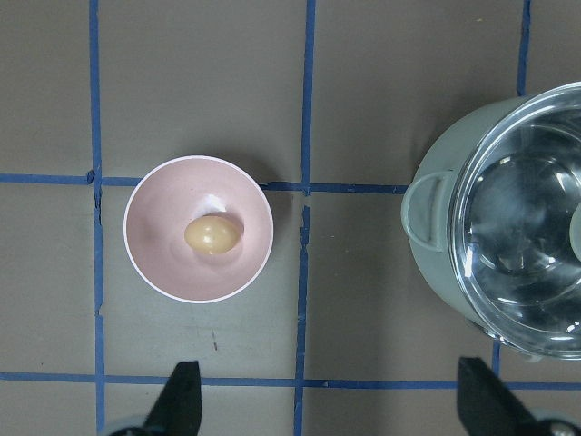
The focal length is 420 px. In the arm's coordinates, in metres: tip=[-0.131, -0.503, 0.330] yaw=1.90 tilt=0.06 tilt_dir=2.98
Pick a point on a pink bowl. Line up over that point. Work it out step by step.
Pink bowl: pixel (188, 188)
Spot straight below the gripper: (297, 252)
Error right in the picture ≈ -0.122 m
Error up in the picture ≈ 0.076 m
Picture right, in the arm's axes = (cos(yaw), sin(yaw)) = (cos(1.90), sin(1.90)) = (-0.323, 0.946)
Picture up, in the arm's axes = (-sin(yaw), cos(yaw)) = (-0.946, -0.323)
Move = error right × picture right + error up × picture up = -0.122 × (-0.323, 0.946) + 0.076 × (-0.946, -0.323) = (-0.032, -0.140) m
Target = tip + move = (-0.131, -0.503) + (-0.032, -0.140) = (-0.163, -0.643) m
Distance to move = √((-0.032)² + (-0.140)²) = 0.144 m
Lined up before the move (within 0.02 m)? 0.144 ≥ 0.02, so no
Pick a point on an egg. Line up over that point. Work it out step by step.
Egg: pixel (212, 235)
Spot straight below the gripper: (297, 252)
Error right in the picture ≈ -0.092 m
Error up in the picture ≈ 0.026 m
Picture right, in the arm's axes = (cos(yaw), sin(yaw)) = (cos(1.90), sin(1.90)) = (-0.323, 0.946)
Picture up, in the arm's axes = (-sin(yaw), cos(yaw)) = (-0.946, -0.323)
Move = error right × picture right + error up × picture up = -0.092 × (-0.323, 0.946) + 0.026 × (-0.946, -0.323) = (0.005, -0.095) m
Target = tip + move = (-0.131, -0.503) + (0.005, -0.095) = (-0.126, -0.598) m
Distance to move = √(0.005² + (-0.095)²) = 0.095 m
Lined up before the move (within 0.02 m)? 0.095 ≥ 0.02, so no
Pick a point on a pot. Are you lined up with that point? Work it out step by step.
Pot: pixel (491, 211)
Spot straight below the gripper: (297, 252)
Error right in the picture ≈ 0.206 m
Error up in the picture ≈ 0.047 m
Picture right, in the arm's axes = (cos(yaw), sin(yaw)) = (cos(1.90), sin(1.90)) = (-0.323, 0.946)
Picture up, in the arm's axes = (-sin(yaw), cos(yaw)) = (-0.946, -0.323)
Move = error right × picture right + error up × picture up = 0.206 × (-0.323, 0.946) + 0.047 × (-0.946, -0.323) = (-0.111, 0.180) m
Target = tip + move = (-0.131, -0.503) + (-0.111, 0.180) = (-0.242, -0.323) m
Distance to move = √((-0.111)² + 0.180²) = 0.211 m
Lined up (within 0.02 m)? 0.211 ≥ 0.02, so no
